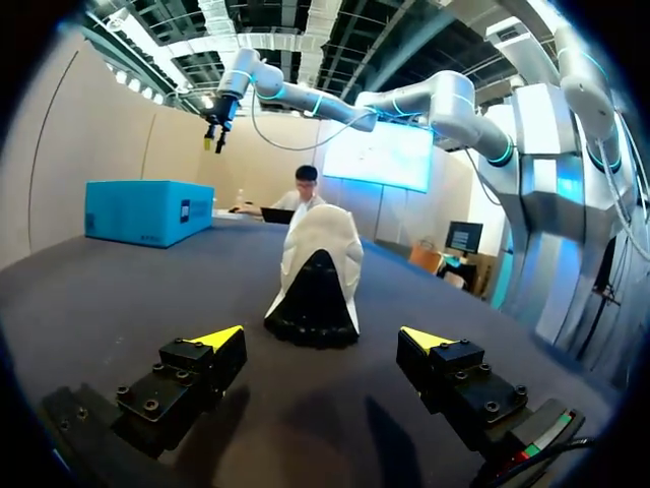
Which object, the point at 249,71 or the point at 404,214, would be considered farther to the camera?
the point at 404,214

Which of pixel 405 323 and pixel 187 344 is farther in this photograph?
pixel 405 323

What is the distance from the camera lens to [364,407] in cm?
11.6

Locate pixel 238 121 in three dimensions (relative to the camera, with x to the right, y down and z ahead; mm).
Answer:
(-1046, -1564, 2156)

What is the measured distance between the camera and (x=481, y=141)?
0.410m

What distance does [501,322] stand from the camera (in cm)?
24.9

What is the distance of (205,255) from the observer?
0.373 m

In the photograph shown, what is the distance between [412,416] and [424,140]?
220.4 centimetres

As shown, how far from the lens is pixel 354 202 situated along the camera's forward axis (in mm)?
2196

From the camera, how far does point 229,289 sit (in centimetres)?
26.3

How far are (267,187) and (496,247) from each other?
290.9cm

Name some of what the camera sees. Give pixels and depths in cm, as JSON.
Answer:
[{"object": "shoe", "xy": [317, 264], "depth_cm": 16.9}]

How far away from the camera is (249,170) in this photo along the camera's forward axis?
2.274 metres

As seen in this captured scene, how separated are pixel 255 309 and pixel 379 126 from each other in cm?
216.0

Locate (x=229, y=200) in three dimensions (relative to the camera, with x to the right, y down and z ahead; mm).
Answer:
(-1113, -567, 2324)

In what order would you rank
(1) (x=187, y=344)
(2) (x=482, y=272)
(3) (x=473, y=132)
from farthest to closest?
1. (2) (x=482, y=272)
2. (3) (x=473, y=132)
3. (1) (x=187, y=344)

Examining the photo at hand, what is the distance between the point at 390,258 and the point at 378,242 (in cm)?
111.3

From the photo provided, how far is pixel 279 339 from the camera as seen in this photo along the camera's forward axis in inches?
7.24
